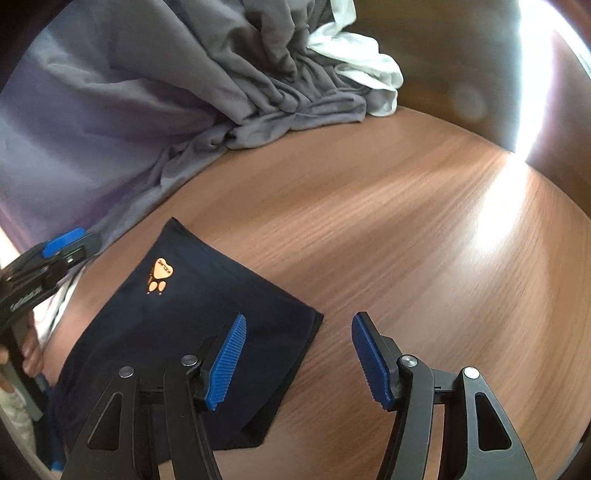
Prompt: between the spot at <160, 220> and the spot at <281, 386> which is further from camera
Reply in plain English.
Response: The spot at <160, 220>, I'd say.

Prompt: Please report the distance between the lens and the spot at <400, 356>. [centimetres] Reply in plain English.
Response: The depth is 7.7 centimetres.

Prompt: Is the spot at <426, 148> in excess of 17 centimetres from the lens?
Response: Yes.

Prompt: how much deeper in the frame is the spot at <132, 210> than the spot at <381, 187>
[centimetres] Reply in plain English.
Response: It's 10.2 centimetres farther away.

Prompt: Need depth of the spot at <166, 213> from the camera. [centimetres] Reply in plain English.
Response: The spot at <166, 213> sits about 31.3 centimetres away.

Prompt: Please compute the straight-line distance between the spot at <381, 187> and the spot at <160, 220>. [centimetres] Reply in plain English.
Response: ~31.4 centimetres

